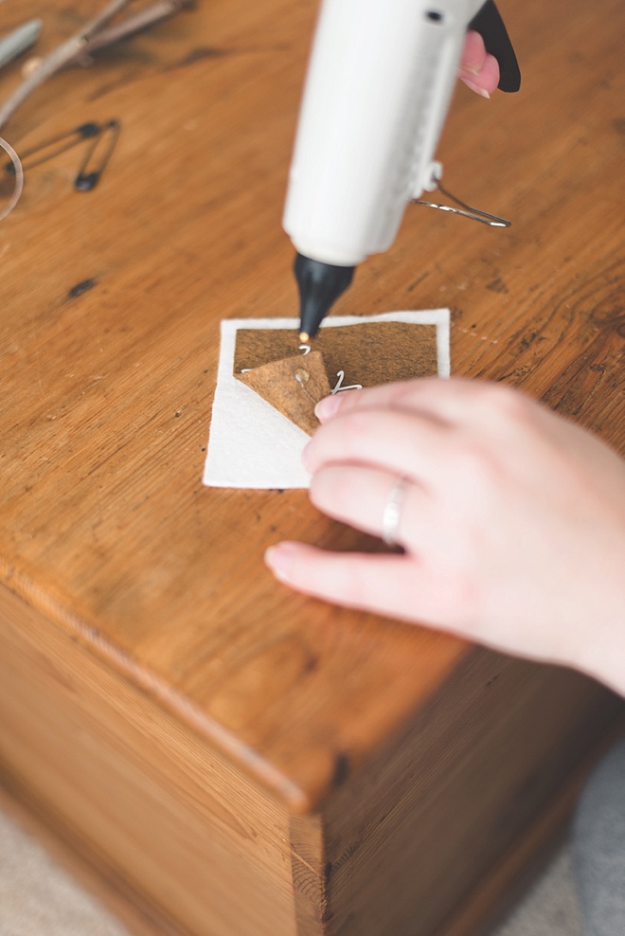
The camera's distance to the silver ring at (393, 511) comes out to 12.7 inches.
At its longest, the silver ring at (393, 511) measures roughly 0.7 inches.
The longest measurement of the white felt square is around 3.5 inches.
